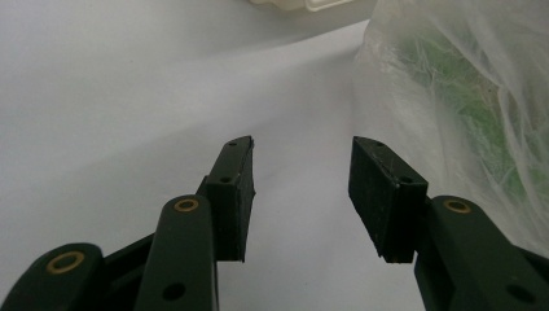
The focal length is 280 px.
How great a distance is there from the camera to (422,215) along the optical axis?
7.4 centimetres

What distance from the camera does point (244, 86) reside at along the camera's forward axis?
0.544ft

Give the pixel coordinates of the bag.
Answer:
[466,110]

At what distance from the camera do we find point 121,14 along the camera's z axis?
15.5cm

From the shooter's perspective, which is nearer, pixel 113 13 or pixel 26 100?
pixel 26 100

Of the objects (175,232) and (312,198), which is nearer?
(175,232)

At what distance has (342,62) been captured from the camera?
0.198 meters

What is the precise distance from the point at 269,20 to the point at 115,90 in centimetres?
10.9

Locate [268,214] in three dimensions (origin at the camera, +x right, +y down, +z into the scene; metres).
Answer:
(-0.003, 0.030, 0.144)

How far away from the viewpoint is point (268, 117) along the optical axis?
16.4 centimetres

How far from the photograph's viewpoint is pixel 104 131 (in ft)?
0.430

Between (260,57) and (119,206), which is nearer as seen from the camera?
(119,206)

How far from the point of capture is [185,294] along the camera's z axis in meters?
0.047

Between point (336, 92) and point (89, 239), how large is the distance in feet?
0.516

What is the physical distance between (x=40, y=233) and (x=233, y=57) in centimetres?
12.8

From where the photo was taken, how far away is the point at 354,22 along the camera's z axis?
21.7 centimetres

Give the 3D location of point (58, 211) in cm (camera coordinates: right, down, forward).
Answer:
(-8.9, 2.3, 11.5)

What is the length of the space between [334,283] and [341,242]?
21mm
